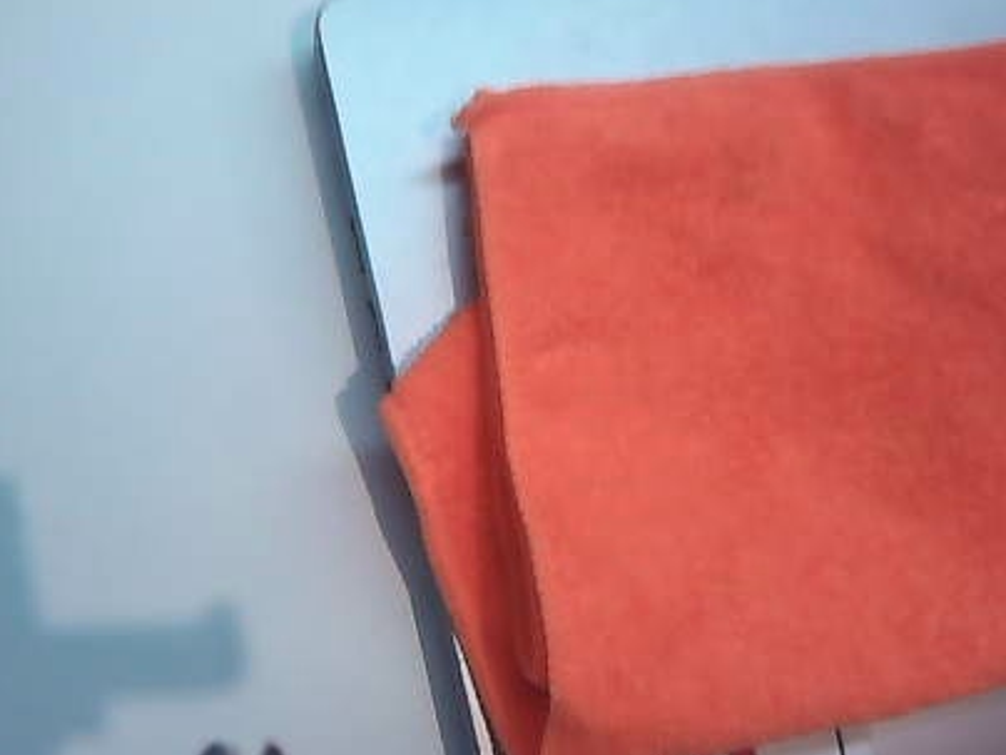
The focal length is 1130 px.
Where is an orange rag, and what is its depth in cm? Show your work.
Pixel: (760, 447)
Edge pixels: (711, 76), (790, 734)
Size in pixels = √((790 − 711)² + (734 − 76)²) = 663 px
True size ≈ 15.7 cm
Depth = focal length × true size / size in pixels = 1130 × 15.7 / 663 = 26.8 cm
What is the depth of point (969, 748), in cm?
28.7
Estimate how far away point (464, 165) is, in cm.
28.8
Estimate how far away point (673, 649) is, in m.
0.251
